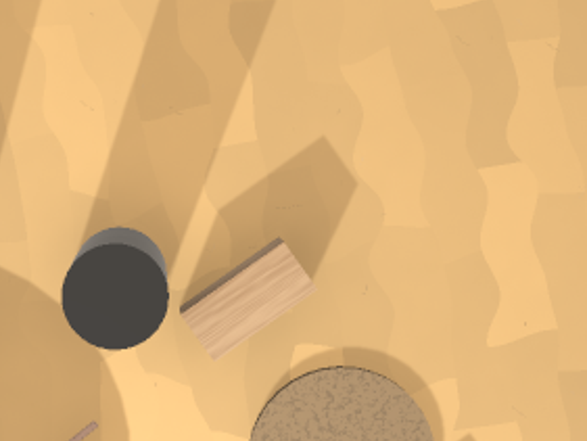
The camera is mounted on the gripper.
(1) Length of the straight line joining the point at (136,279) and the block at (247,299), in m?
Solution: approx. 0.071 m
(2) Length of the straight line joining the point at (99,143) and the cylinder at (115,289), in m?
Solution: approx. 0.089 m
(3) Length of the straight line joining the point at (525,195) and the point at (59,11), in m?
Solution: approx. 0.254 m
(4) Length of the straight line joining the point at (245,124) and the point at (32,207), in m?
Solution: approx. 0.117 m
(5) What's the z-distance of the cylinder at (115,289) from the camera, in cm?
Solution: approx. 40.6 cm
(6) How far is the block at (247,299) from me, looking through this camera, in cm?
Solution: approx. 45.8 cm
